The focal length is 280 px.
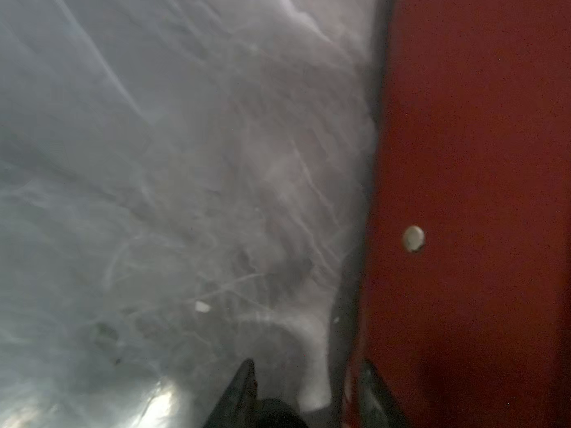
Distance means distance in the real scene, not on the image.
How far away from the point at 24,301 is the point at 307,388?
0.378 feet

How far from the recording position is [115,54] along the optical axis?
0.301 ft

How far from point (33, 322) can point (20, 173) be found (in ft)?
0.132

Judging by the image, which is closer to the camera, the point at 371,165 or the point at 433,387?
the point at 433,387

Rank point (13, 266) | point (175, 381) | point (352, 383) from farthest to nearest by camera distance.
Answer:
point (352, 383)
point (175, 381)
point (13, 266)

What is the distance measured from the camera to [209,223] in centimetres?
10.9

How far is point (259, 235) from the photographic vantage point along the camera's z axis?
0.118 m

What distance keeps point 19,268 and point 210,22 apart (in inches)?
3.72

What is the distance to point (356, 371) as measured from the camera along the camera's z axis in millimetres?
128

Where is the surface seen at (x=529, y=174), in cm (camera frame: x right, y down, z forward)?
(7.7, -1.2, 8.0)

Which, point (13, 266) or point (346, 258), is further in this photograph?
point (346, 258)

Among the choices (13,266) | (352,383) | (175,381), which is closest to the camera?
(13,266)

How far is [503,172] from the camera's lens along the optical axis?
86 millimetres

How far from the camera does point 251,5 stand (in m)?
0.110

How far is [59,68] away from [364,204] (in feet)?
0.419

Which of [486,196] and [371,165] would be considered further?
[371,165]

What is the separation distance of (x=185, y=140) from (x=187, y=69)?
0.023 metres

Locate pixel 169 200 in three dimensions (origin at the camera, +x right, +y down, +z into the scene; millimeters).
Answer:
(-40, -4, 102)

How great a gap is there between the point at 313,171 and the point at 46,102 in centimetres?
9.3

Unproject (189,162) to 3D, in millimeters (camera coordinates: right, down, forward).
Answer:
(-34, -17, 104)

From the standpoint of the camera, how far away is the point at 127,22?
0.093 meters

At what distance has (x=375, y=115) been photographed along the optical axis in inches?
5.72

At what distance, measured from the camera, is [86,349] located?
9.3 cm
